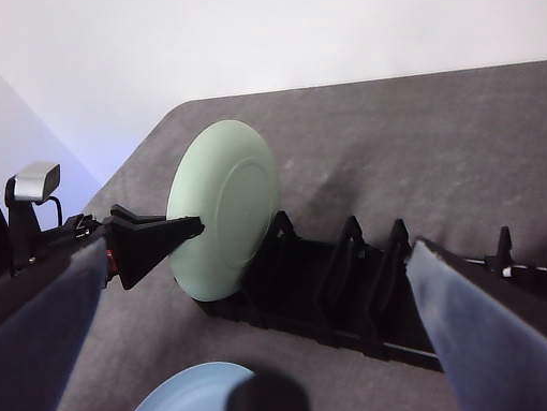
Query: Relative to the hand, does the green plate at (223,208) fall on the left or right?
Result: To line up with the green plate at (223,208), the gripper must shift left.
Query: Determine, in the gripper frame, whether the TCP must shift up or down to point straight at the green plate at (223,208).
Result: To aim directly at the green plate at (223,208), the end effector must shift, in its own frame, down.
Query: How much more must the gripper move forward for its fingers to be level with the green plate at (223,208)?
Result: Projected onto the approach axis, the distance from the fingertips to the green plate at (223,208) comes to 0.304 m.
